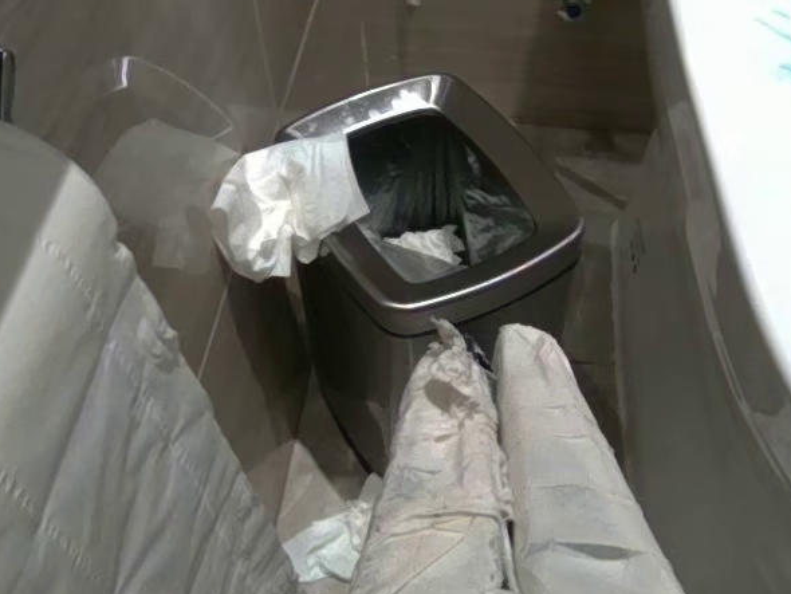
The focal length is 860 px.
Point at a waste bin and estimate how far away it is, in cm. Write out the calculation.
Pixel: (453, 173)
Edge pixels: (306, 318), (539, 155)
Size in pixels = sqrt((539 - 306)^2 + (318 - 155)^2) = 284 px
Real size: about 22.1 cm
Distance = focal length * real size / size in pixels = 860 * 22.1 / 284 = 66.9 cm
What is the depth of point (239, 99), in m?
0.614
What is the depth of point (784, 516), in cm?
44.0
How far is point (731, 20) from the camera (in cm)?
53.9
